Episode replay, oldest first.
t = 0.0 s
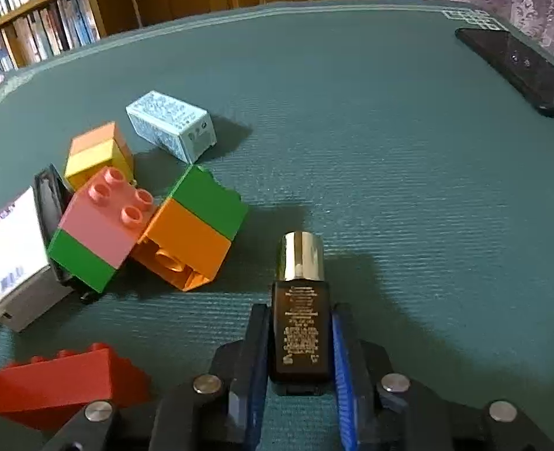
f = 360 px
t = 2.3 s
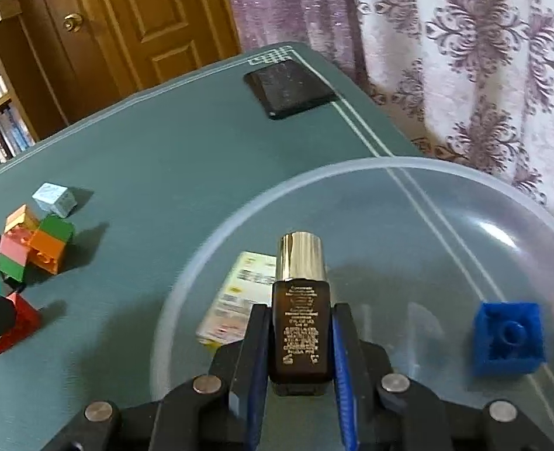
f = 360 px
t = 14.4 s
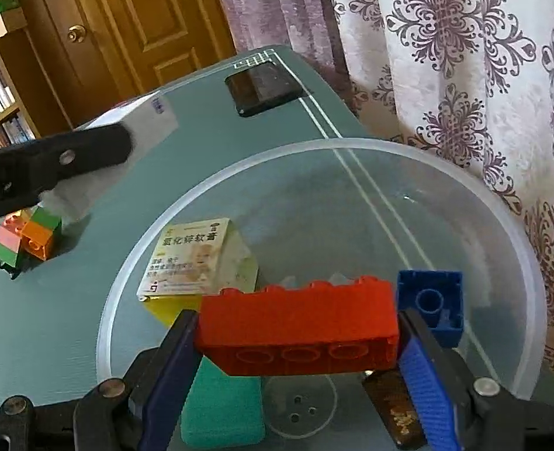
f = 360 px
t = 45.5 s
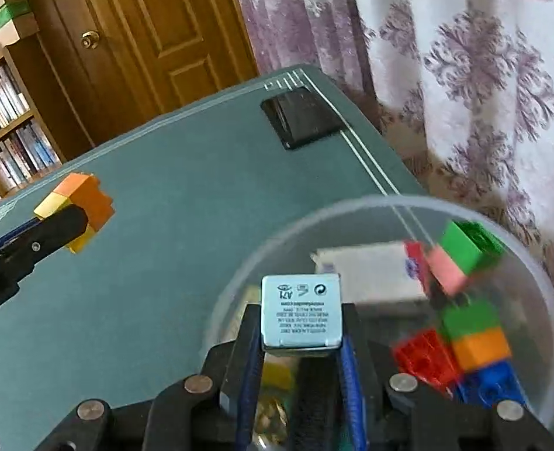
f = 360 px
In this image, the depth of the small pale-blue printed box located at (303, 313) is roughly 10.8 cm.
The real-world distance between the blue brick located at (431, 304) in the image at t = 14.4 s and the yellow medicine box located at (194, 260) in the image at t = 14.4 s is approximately 11.6 cm.
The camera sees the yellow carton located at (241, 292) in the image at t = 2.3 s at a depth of 16.3 cm.
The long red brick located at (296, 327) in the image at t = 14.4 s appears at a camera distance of 10.3 cm.
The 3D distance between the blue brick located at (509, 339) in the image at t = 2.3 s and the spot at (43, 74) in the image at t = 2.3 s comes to 156.2 cm.
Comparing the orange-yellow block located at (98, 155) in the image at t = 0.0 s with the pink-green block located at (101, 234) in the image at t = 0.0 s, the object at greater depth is the orange-yellow block.
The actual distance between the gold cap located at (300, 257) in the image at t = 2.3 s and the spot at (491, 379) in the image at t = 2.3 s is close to 11.6 cm.
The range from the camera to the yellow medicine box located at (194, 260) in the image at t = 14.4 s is 17.7 cm.
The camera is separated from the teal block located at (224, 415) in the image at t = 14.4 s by 14.5 cm.
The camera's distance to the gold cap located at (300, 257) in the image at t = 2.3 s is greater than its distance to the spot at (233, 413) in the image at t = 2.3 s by 5.6 cm.
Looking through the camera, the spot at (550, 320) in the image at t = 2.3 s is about 14.6 cm away.
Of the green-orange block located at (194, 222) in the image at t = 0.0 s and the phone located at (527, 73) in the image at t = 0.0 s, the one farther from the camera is the phone.
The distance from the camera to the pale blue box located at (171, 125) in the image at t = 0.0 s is 20.0 cm.
